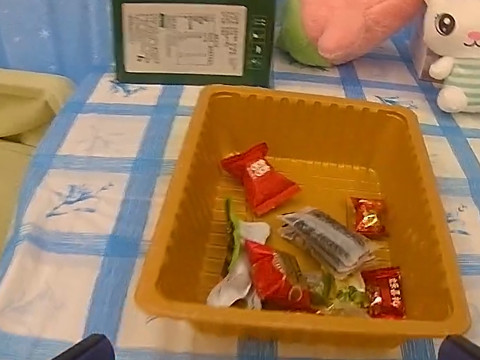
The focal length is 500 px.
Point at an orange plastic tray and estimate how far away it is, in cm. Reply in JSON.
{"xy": [223, 110], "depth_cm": 48.1}
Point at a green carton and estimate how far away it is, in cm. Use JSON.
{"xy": [194, 20], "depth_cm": 56.3}
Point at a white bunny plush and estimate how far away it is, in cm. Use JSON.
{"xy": [469, 40], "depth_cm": 57.0}
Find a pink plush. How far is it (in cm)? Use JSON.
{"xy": [356, 11], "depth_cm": 62.9}
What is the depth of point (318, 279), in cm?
38.0
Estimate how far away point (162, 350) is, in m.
0.339
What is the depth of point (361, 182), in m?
0.494
